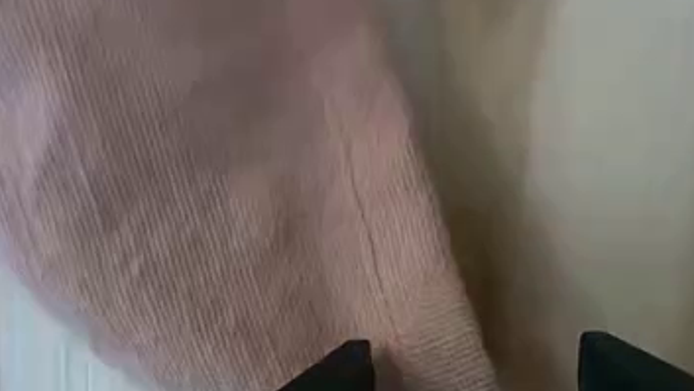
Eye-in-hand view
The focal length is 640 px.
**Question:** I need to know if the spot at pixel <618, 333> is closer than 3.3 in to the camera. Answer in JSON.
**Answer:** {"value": false}

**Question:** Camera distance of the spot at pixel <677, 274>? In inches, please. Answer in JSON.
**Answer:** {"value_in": 4.5}

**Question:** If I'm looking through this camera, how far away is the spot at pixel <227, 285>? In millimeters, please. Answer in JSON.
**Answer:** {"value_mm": 124}

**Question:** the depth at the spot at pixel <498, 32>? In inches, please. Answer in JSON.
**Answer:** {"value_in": 5.0}

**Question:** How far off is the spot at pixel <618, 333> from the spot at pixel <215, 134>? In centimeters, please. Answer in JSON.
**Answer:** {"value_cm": 8.6}

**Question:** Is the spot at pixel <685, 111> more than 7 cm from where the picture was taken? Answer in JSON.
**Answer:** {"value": true}

